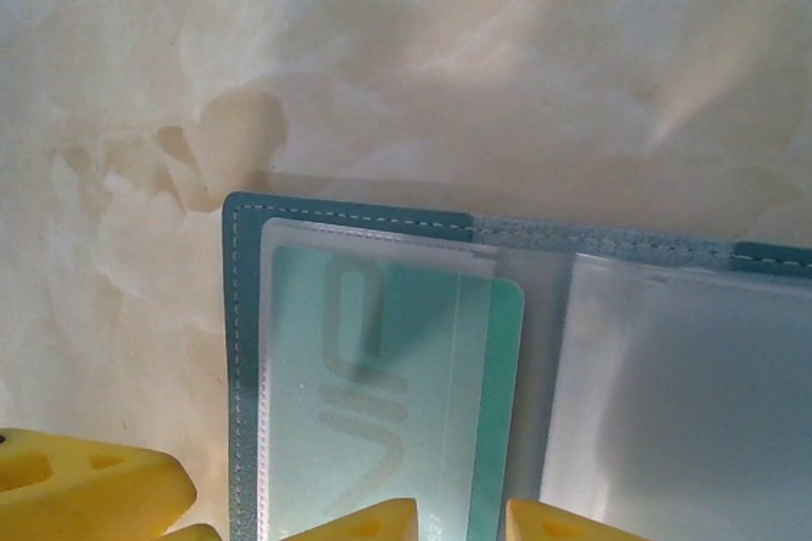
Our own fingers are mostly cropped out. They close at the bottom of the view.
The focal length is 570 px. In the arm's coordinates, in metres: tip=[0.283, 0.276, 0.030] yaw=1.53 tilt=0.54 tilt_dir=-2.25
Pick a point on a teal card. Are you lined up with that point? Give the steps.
Teal card: pixel (388, 357)
Spot straight below the gripper: (494, 494)
Gap right in the picture ≈ -0.022 m
Gap up in the picture ≈ 0.024 m
Picture right, in the arm's axes = (cos(yaw), sin(yaw)) = (cos(1.53), sin(1.53)) = (0.041, 0.999)
Picture up, in the arm's axes = (-sin(yaw), cos(yaw)) = (-0.999, 0.041)
Move = gap right × picture right + gap up × picture up = -0.022 × (0.041, 0.999) + 0.024 × (-0.999, 0.041) = (-0.025, -0.021) m
Target = tip + move = (0.283, 0.276) + (-0.025, -0.021) = (0.258, 0.255) m
Distance to move = √((-0.025)² + (-0.021)²) = 0.033 m
Lined up (within 0.02 m)? 0.033 ≥ 0.02, so no
